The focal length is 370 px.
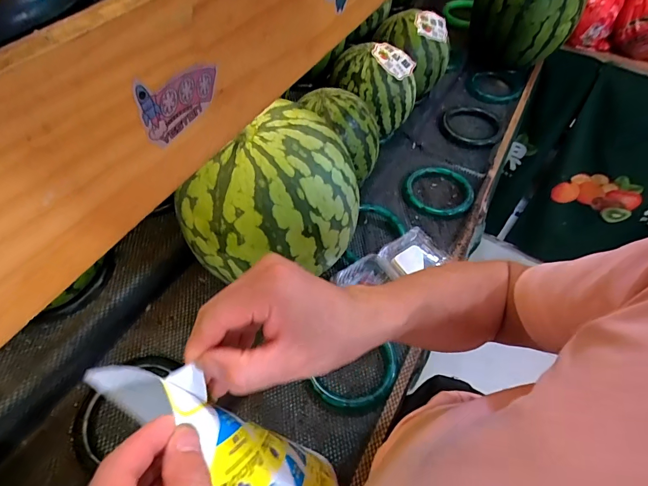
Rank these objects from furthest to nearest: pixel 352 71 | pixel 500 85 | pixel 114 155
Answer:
pixel 500 85 → pixel 352 71 → pixel 114 155

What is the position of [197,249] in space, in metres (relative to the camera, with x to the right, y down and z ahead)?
(-0.158, 0.008, 0.461)

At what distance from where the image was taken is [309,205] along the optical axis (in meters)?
0.420

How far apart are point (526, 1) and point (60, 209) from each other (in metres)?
1.006

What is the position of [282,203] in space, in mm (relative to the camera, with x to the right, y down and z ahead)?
(-45, -43, 402)

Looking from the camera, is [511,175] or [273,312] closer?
[273,312]

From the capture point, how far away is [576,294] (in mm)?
291

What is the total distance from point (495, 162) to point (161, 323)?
726 millimetres

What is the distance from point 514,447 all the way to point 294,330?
15.9cm

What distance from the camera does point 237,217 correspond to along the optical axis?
0.405 meters

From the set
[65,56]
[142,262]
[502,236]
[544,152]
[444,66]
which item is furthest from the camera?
[502,236]

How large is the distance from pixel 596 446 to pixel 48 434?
1.946ft

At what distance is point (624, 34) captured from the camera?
1.011 metres

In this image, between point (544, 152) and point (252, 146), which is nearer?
point (252, 146)

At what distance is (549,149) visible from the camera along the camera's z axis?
143.3cm

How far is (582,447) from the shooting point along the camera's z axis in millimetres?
202

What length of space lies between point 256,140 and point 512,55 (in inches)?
33.76

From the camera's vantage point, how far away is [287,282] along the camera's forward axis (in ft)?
0.731

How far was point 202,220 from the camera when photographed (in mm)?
425

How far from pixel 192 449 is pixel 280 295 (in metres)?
0.093

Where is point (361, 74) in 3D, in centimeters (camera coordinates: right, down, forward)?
(7.1, -31.9, 70.3)

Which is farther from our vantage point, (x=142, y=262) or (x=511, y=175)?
(x=511, y=175)

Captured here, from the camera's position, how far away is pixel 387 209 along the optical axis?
717 millimetres
